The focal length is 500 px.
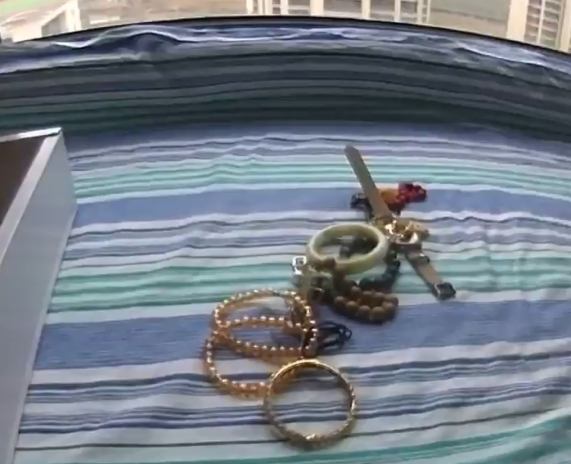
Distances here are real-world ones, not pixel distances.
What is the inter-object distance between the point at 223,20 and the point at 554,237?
59.4 centimetres

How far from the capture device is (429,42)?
2.523 ft

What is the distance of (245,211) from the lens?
538 millimetres

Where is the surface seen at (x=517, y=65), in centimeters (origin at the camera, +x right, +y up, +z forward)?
(40.6, 29.8, 77.7)

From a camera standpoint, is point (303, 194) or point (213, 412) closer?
point (213, 412)

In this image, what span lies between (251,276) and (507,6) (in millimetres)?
860

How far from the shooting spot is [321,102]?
75.8cm

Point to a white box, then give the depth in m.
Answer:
(27,283), 0.351 m

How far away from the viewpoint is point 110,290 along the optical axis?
0.42 m

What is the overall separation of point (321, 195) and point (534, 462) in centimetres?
36.2

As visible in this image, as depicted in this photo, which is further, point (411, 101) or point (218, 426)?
point (411, 101)

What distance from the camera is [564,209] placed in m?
0.61

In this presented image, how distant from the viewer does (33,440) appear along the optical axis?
29.0 centimetres

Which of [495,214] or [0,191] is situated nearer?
[0,191]

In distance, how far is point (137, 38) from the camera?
692 mm

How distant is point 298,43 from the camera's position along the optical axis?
721 millimetres

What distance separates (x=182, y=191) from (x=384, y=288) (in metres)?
0.26

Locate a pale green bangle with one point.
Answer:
[348,250]

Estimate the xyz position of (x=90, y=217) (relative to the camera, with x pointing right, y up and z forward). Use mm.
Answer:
(-209, 20, 520)

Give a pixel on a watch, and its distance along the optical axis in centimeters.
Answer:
[395, 225], 50.9 centimeters

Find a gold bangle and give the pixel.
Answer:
[309, 404]

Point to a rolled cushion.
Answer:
[274, 93]
